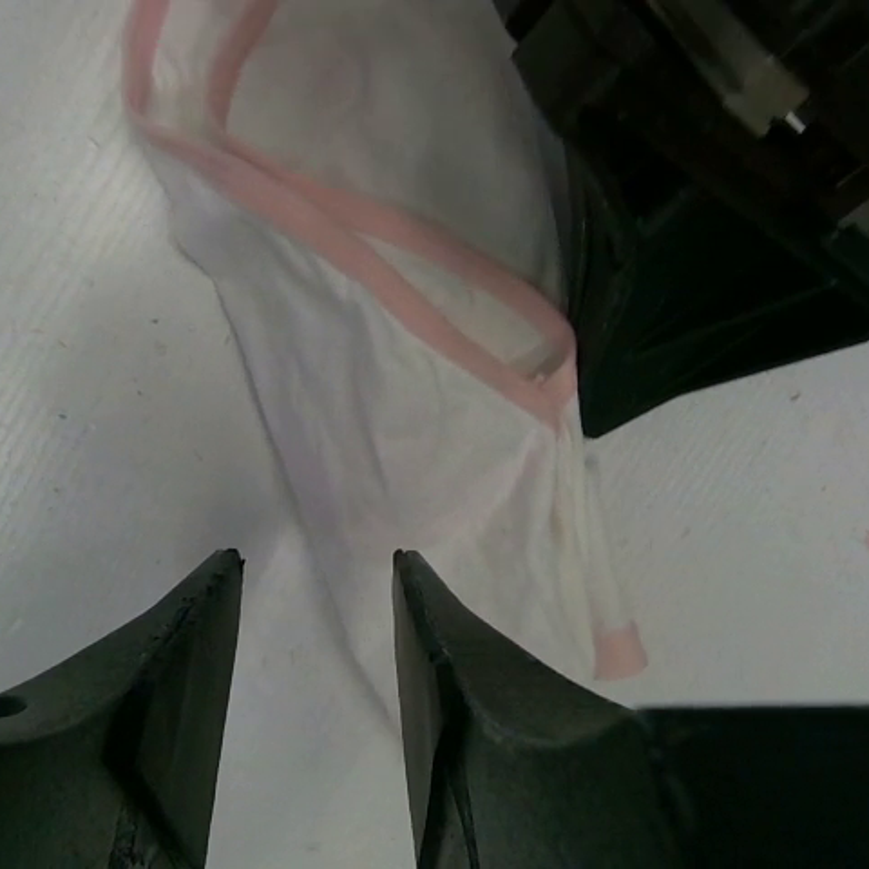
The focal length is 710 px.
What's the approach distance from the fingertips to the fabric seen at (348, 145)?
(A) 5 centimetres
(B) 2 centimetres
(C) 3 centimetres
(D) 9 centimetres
(D) 9 centimetres
